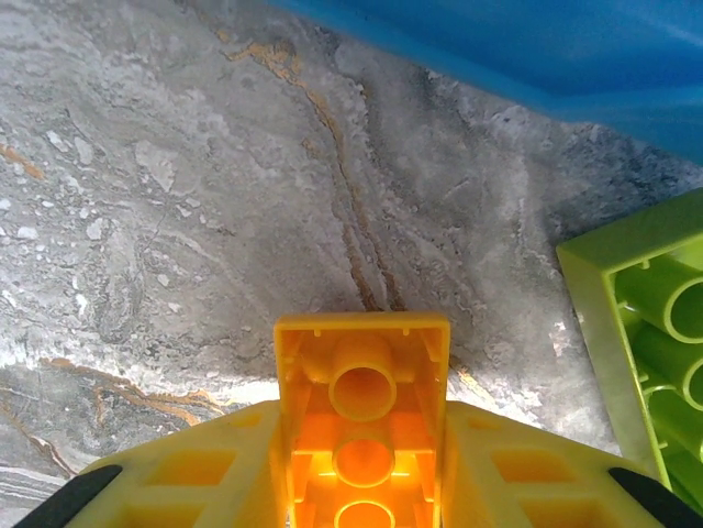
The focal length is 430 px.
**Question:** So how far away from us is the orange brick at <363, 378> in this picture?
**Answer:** 8.7 cm.

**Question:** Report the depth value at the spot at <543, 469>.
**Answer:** 7.0 cm.

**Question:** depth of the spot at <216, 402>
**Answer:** 10.8 cm.

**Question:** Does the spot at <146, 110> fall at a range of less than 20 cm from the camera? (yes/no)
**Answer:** Yes.

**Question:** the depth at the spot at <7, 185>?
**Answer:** 9.3 cm.

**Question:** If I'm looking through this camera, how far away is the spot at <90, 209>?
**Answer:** 9.5 cm.

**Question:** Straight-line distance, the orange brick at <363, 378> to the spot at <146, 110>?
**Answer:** 7.1 cm.

